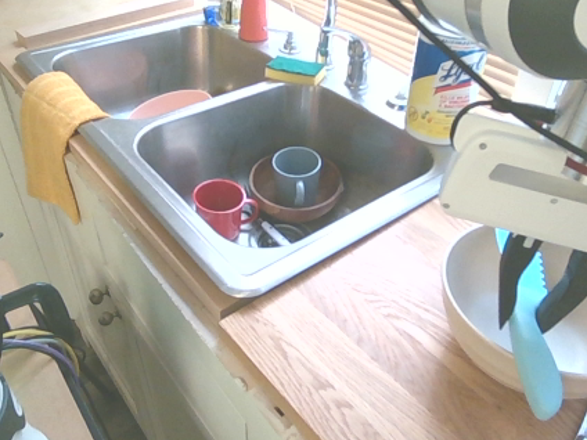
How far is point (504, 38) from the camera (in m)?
0.295
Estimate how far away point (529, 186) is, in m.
0.393
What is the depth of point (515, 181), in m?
0.395
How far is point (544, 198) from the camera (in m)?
0.394
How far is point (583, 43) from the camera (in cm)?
28.0
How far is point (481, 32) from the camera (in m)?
0.320
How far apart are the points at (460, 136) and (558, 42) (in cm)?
13.4
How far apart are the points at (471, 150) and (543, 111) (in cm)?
5.5
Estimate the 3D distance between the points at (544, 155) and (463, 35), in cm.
10.4
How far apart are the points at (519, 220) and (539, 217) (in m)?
0.013
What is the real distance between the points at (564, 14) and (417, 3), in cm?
14.6
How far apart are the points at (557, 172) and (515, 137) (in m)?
0.039
